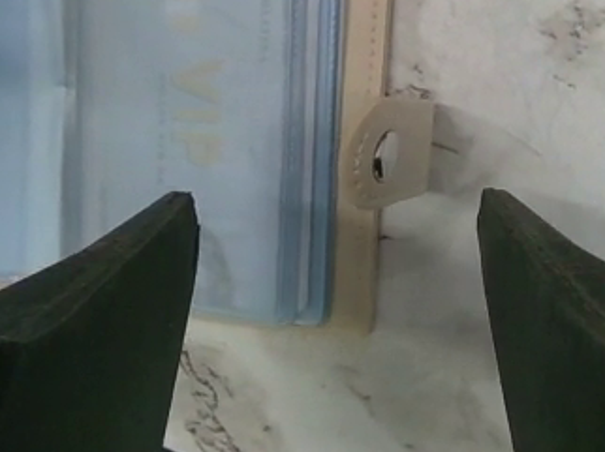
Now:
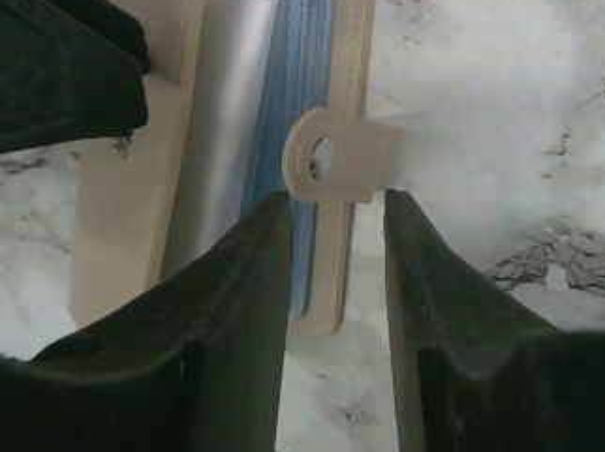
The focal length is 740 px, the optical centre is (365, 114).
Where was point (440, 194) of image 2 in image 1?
hidden
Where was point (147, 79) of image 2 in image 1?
moved
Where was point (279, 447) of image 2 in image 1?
out of view
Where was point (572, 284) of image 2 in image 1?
out of view
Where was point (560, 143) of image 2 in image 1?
out of view
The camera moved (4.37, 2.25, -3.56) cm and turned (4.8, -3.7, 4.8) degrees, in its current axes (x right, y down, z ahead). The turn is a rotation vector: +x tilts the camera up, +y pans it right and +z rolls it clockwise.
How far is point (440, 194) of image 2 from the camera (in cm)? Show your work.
In image 1: hidden, so can't triangulate
Depth ≈ 20.2 cm
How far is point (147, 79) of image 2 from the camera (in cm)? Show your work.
In image 1: it moved, so can't triangulate
Depth ≈ 17.6 cm
